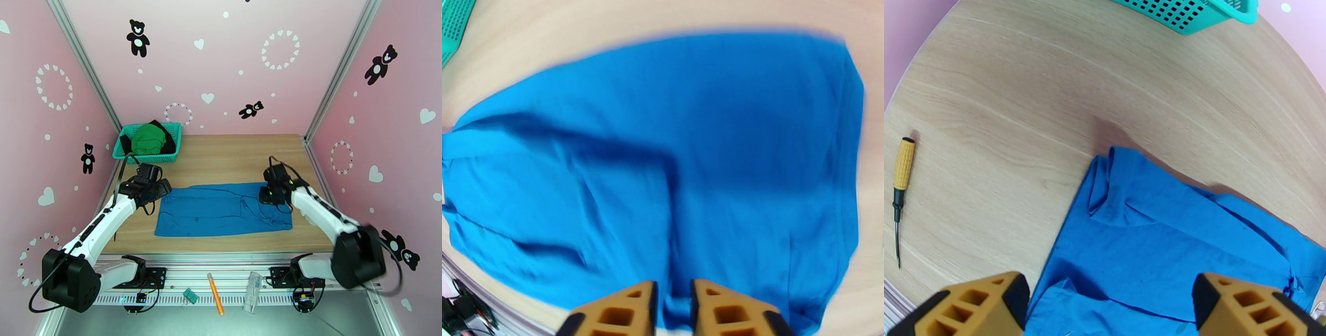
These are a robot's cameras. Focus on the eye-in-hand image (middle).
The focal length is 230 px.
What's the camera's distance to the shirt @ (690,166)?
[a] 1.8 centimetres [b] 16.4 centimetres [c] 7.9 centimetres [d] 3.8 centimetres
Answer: [b] 16.4 centimetres
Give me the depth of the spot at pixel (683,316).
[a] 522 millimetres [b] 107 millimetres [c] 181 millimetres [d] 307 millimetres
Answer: [c] 181 millimetres
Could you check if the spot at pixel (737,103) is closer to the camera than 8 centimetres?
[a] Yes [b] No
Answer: [b] No
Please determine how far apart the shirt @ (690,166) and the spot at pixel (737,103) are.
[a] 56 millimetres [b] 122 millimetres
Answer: [a] 56 millimetres
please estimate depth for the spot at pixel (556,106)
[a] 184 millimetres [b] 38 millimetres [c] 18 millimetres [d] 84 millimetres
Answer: [a] 184 millimetres
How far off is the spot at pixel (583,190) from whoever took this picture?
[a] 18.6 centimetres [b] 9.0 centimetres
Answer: [a] 18.6 centimetres
